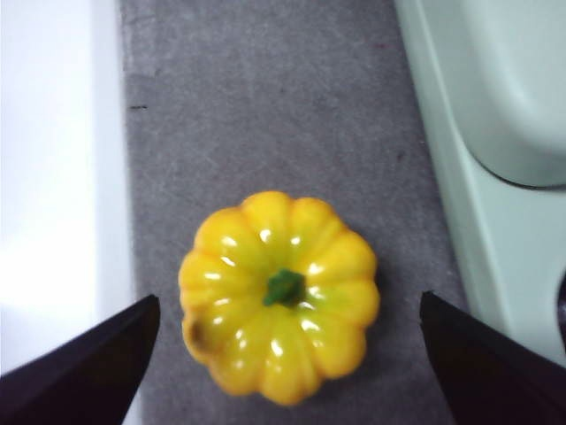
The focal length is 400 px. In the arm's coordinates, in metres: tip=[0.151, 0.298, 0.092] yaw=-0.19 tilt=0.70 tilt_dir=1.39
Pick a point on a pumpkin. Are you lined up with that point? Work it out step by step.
Pumpkin: at (279, 291)
Going straight down, the gripper lands at: (292, 310)
Offset right in the image ~ -0.004 m
Offset up in the image ~ 0.006 m
Image right, in the arm's axes = (cos(yaw), sin(yaw)) = (cos(-0.19), sin(-0.19)) = (0.982, -0.189)
Image up, in the arm's axes = (-sin(yaw), cos(yaw)) = (0.189, 0.982)
Move = offset right * image right + offset up * image up = -0.004 * (0.982, -0.189) + 0.006 * (0.189, 0.982) = (-0.003, 0.007) m
Target = tip + move = (0.151, 0.298) + (-0.003, 0.007) = (0.148, 0.305) m
Length of the move = sqrt((-0.003)**2 + 0.007**2) = 0.008 m
Lined up (within 0.02 m)? 0.008 < 0.02, so yes
